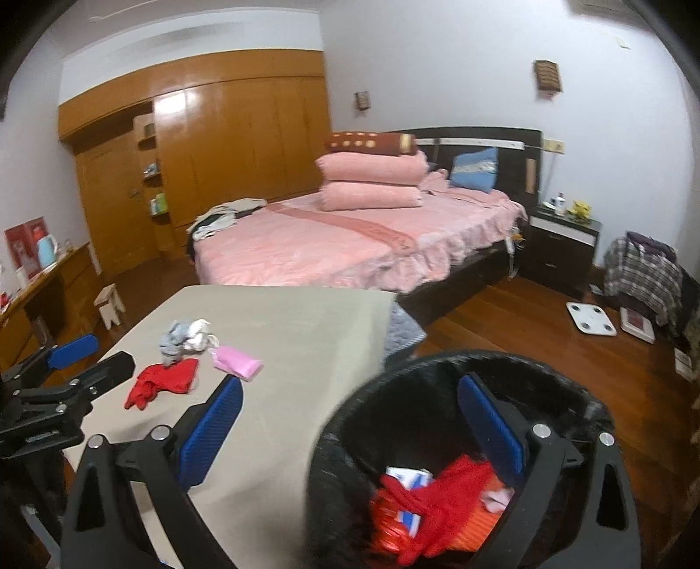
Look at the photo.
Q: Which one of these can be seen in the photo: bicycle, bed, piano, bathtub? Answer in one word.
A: Bed
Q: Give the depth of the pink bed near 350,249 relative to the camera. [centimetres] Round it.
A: It's roughly 95cm from the lens.
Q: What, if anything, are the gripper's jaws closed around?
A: Nothing, they look empty
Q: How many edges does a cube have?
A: A cube has twelve edges.
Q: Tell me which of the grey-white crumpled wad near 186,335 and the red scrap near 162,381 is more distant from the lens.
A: I think the grey-white crumpled wad.
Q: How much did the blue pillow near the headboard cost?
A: I can't tell the pillow's price from a photo.
